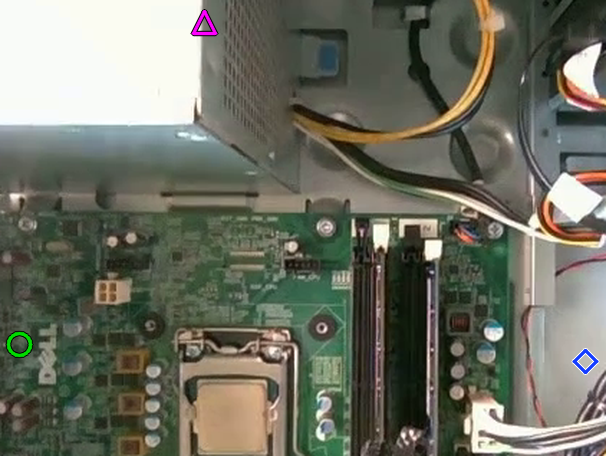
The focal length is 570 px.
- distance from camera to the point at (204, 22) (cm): 11.3
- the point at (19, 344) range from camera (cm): 26.4
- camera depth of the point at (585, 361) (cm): 25.0
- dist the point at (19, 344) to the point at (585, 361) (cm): 25.7
